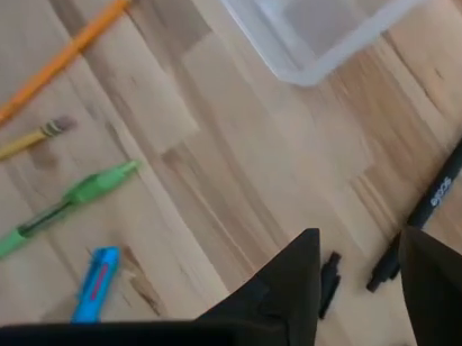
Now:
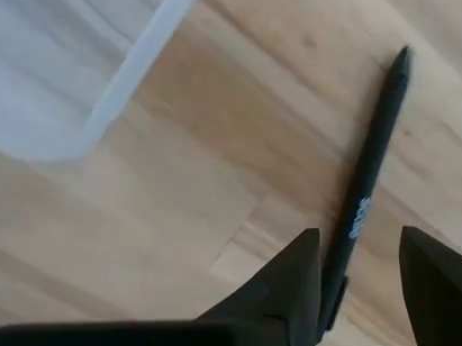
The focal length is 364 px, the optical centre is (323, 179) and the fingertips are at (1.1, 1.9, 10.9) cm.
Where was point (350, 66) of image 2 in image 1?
[460, 92]
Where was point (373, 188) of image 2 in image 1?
[455, 177]
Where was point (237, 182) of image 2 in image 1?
[366, 146]
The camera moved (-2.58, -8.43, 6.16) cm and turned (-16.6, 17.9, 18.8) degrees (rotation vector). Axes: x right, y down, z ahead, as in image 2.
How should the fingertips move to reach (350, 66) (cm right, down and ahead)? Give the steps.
Same point in image 1: (460, 92)
Lens distortion: small
Corrected for the turn = (460, 92) rotated by (16.6, -17.9, -18.8) degrees = (296, -47)
Disparity in y = -47 - 66 = -113 px
Pixels from centre = -47 - 179 = -226 px
Depth = (focal length × move down - pixels from centre × move ahead) / disparity = (364 × (-8.43) - (-226) × 6.16) / (-113) = (-3068.52 - (-1392.16)) / (-113) = -1676.36 / (-113) = 14.8 cm
Right of the camera = (x - centre x) × depth / focal length = (350 - 323) × 14.8 / 364 = 1.1 cm
Down from the camera = (y - centre y) × depth / focal length = (66 - 179) × 14.8 / 364 = -4.6 cm
From the fingertips = (right, down, depth) - fingertips = (1.1, -4.6, 14.8) - (1.1, 1.9, 10.9) = (0.0, -6.5, 3.9) cm
Between the fingers? no
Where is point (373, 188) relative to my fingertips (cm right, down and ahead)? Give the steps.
Same point in image 1: (455, 177)
Lens distortion: small
Corrected for the turn = (455, 177) rotated by (16.6, -17.9, -18.8) degrees = (316, 48)
Disparity in y = 48 - 188 = -140 px
Pixels from centre = 48 - 179 = -131 px
Depth = (focal length × move down - pixels from centre × move ahead) / disparity = (364 × (-8.43) - (-131) × 6.16) / (-140) = (-3068.52 - (-806.96)) / (-140) = -2261.56 / (-140) = 16.2 cm
Right of the camera = (x - centre x) × depth / focal length = (373 - 323) × 16.2 / 364 = 2.2 cm
Down from the camera = (y - centre y) × depth / focal length = (188 - 179) × 16.2 / 364 = 0.4 cm
From the fingertips = (right, down, depth) - fingertips = (2.2, 0.4, 16.2) - (1.1, 1.9, 10.9) = (1.1, -1.5, 5.3) cm
Between the fingers? no
